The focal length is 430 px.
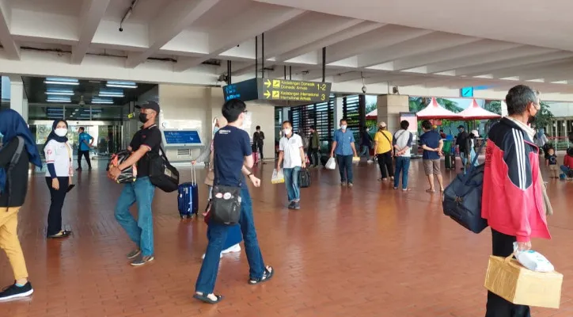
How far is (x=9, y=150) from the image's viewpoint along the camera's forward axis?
342cm

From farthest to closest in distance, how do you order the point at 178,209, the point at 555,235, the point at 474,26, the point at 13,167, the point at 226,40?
1. the point at 226,40
2. the point at 474,26
3. the point at 178,209
4. the point at 555,235
5. the point at 13,167

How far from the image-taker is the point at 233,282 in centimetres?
392

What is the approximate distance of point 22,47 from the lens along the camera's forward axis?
1364 centimetres

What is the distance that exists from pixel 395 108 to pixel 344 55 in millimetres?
8879

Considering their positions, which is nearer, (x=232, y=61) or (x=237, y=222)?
(x=237, y=222)

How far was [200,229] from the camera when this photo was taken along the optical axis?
6156 millimetres

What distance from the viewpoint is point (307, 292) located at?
3666mm

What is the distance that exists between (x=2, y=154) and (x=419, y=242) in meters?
4.46

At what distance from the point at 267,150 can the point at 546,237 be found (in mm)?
18512

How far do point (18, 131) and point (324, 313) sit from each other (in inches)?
112

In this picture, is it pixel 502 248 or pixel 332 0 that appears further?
pixel 332 0

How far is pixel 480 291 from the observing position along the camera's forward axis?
12.0 feet

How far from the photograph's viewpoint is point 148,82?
54.5 feet

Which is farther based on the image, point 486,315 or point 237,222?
point 237,222

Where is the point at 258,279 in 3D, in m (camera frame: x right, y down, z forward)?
(-0.25, 1.08, 3.86)

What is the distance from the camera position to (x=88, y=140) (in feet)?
55.5

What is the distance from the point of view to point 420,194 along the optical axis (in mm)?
9352

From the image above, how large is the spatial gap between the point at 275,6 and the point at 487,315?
813cm

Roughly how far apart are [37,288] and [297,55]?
33.9 ft

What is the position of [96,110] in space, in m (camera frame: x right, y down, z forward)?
(-13.02, -3.28, 29.50)

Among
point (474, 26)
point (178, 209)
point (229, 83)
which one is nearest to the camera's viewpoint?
point (178, 209)

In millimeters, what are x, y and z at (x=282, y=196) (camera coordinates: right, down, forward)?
(-95, 823, 9438)
